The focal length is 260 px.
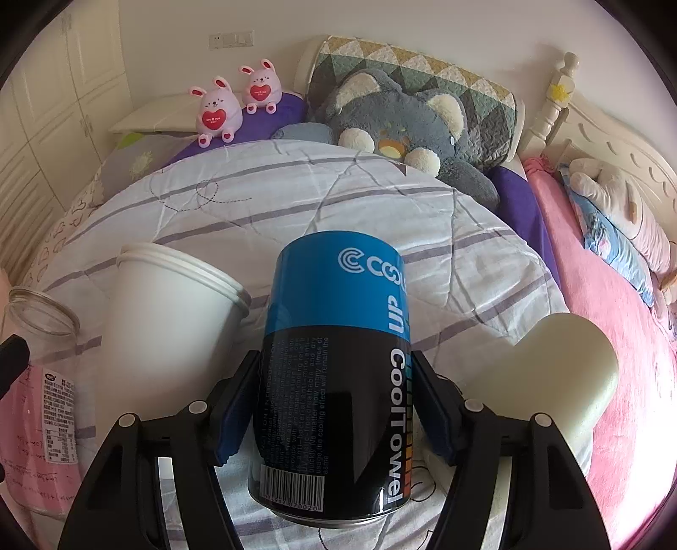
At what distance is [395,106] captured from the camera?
0.532 meters

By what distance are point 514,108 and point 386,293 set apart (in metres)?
0.895

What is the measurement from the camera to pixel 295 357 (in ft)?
0.271

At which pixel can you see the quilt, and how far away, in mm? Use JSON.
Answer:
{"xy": [254, 203], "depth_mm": 189}

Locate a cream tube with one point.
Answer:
(563, 372)

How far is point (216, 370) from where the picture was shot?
9.5 cm

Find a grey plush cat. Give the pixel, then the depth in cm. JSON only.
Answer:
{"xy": [406, 123], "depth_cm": 54.3}

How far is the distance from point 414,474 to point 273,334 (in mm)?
105

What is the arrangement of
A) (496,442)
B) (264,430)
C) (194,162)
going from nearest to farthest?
(496,442) → (264,430) → (194,162)

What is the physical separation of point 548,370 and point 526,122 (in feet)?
3.283

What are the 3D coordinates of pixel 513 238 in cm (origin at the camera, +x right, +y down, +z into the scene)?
(17.6, -5.1, 20.8)

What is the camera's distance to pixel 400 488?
0.217ft

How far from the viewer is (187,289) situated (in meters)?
0.084

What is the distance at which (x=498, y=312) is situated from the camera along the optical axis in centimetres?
16.3

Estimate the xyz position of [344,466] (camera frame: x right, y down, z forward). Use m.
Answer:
(0.003, 0.051, 0.064)

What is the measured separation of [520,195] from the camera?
0.514 meters

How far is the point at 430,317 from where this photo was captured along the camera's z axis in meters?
0.157

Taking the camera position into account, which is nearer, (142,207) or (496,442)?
(496,442)

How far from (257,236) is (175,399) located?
0.403 ft

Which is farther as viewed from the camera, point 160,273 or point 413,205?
point 413,205
